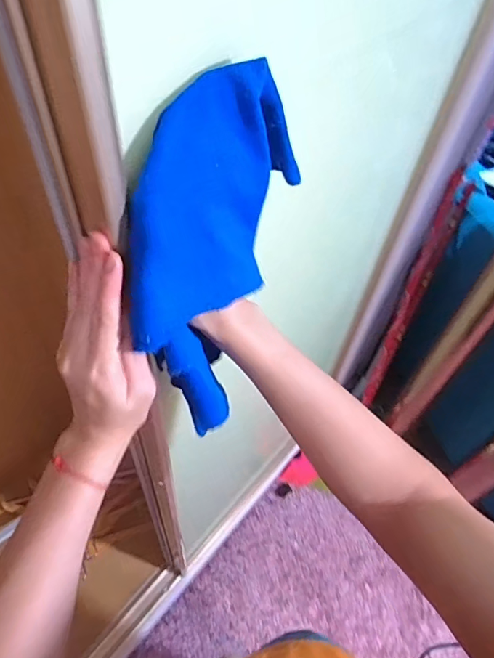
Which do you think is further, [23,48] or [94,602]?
[94,602]

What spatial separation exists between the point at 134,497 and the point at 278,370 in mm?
1054

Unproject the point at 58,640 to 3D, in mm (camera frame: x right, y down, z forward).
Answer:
(-128, 212, 312)

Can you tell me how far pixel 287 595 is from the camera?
128.6 centimetres

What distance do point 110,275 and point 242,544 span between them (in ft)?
4.12

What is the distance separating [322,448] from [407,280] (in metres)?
0.79

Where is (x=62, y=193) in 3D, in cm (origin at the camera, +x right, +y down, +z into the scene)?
(-11.8, -8.7, 29.4)

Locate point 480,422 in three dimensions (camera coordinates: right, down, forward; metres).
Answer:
(0.638, 0.255, 1.255)

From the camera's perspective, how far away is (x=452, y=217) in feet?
3.69

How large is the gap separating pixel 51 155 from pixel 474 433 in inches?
52.42

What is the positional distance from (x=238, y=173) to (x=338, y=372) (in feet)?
3.33

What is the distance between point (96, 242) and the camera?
29.2 cm

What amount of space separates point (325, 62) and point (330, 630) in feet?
4.45

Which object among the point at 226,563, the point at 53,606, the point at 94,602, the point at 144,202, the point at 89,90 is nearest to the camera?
the point at 89,90

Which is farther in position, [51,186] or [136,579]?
[136,579]

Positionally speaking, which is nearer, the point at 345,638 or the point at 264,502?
the point at 345,638

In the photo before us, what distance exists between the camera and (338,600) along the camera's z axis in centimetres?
128.4

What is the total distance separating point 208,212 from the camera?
0.980 feet

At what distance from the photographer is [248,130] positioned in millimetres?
292

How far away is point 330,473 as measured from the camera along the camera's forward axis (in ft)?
1.29

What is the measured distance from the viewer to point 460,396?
124.5 centimetres

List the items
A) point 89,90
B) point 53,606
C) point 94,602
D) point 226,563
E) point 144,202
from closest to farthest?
point 89,90, point 144,202, point 53,606, point 94,602, point 226,563

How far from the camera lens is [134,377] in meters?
0.33
